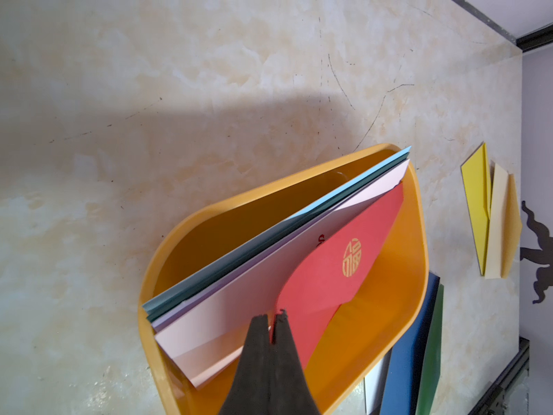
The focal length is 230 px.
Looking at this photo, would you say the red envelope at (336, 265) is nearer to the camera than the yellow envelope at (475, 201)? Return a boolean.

true

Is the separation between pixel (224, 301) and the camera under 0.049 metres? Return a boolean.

false

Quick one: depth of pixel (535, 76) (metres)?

0.610 metres

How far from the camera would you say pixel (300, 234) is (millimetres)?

140 millimetres

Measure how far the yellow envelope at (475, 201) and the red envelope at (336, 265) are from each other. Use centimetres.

46.9 centimetres

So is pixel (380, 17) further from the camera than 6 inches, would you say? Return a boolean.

true

